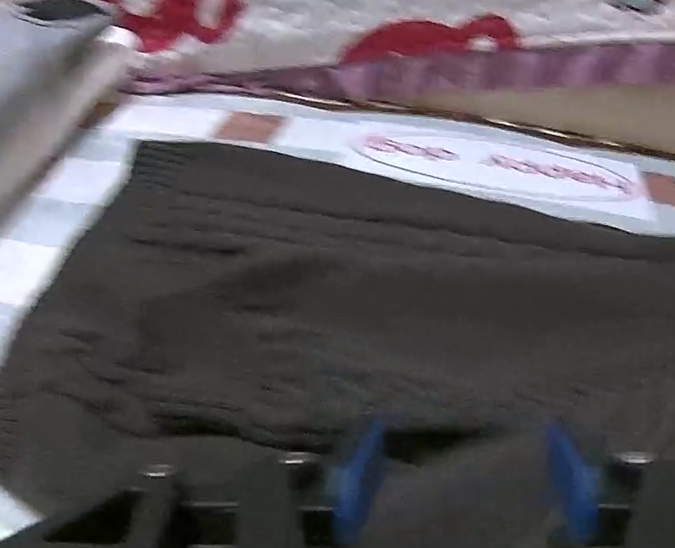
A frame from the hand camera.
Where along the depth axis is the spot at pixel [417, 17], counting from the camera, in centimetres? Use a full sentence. Looking through the camera, the spot at pixel [417, 17] is about 59.7 centimetres away.
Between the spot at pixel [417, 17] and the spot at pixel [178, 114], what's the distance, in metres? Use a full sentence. The vector from the spot at pixel [417, 17] to the spot at pixel [178, 114] has a length of 0.268 metres.
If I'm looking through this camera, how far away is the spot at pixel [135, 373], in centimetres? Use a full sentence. Relative to the camera, the spot at pixel [135, 373] sits at a depth of 33.3 centimetres.
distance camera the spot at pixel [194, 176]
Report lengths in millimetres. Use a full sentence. The distance between the lens and the spot at pixel [194, 176] is 515 millimetres.
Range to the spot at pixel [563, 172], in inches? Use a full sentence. In camera coordinates, the spot at pixel [563, 172] has a depth of 22.3 inches.
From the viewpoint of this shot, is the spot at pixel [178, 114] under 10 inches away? No.
